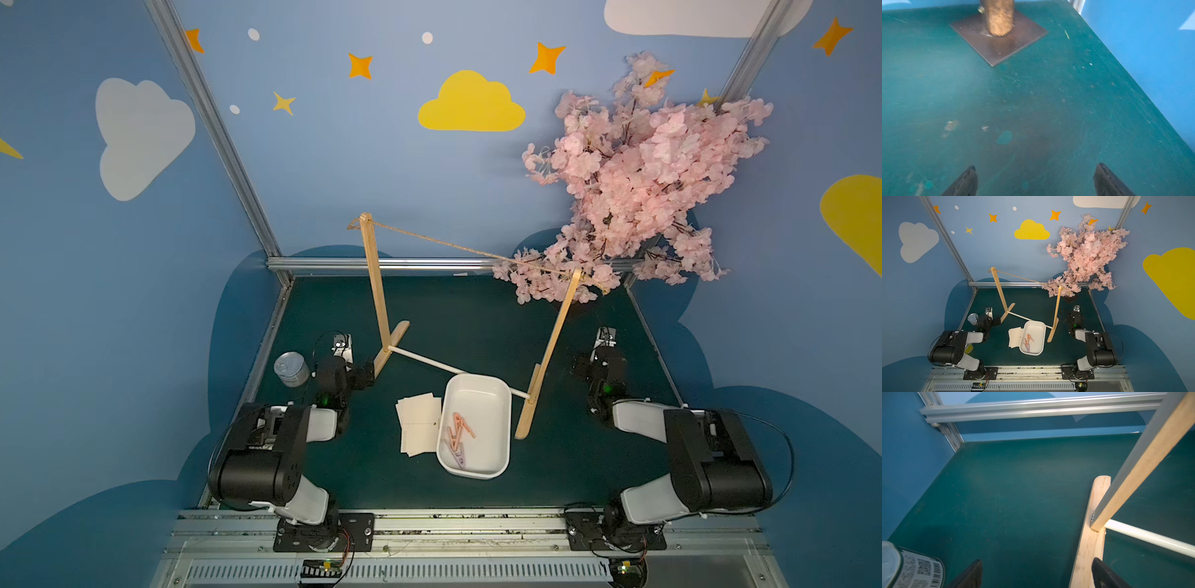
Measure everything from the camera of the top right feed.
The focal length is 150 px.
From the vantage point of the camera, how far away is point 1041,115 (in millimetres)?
216

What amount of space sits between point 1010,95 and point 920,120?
0.403 ft

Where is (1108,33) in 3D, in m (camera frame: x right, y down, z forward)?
(0.166, -0.144, 0.350)

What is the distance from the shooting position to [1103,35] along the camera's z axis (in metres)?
0.363

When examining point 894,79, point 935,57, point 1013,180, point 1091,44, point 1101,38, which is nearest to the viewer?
point 1013,180

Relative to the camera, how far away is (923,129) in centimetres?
18.0

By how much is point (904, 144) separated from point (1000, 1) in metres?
0.243

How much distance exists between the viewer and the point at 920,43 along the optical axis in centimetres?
25.6

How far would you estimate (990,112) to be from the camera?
0.676ft

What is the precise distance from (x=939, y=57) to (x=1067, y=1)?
0.372m

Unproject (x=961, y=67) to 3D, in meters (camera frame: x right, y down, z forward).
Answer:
(-0.133, -0.050, 0.241)

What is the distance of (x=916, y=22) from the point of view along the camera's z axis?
286 millimetres

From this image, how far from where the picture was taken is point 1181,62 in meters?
0.226

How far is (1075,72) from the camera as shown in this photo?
0.899 feet

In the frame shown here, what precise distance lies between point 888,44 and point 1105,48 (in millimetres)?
426

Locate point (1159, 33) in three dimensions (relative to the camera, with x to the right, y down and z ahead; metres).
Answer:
(0.201, -0.101, 0.247)

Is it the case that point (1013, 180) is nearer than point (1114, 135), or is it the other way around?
point (1013, 180)

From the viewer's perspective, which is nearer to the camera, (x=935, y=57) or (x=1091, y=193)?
(x=1091, y=193)

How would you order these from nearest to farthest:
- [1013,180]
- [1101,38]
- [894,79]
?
[1013,180] → [894,79] → [1101,38]

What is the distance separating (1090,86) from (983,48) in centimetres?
20.8

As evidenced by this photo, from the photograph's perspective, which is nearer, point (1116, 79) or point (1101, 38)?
point (1116, 79)

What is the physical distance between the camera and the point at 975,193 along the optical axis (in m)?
0.097

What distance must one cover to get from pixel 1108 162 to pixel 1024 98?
5.57 inches
